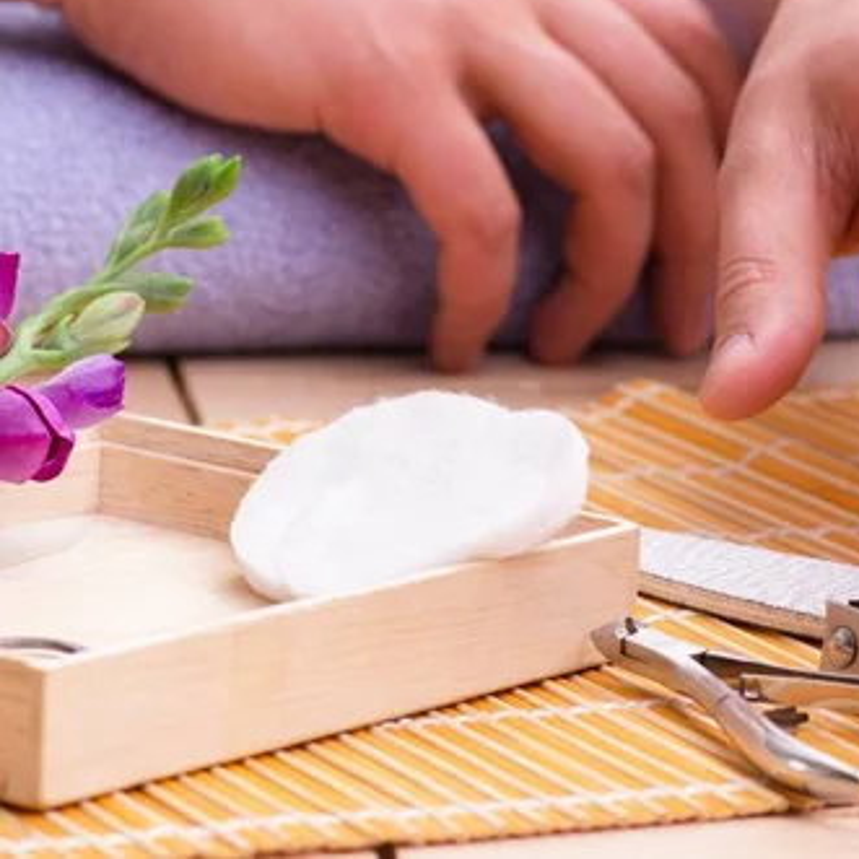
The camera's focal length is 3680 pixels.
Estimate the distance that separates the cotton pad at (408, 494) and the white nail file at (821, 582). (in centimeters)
8.7
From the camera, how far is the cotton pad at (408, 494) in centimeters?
60.0
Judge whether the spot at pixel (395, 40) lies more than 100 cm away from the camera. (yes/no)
No
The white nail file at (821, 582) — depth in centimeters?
65.0
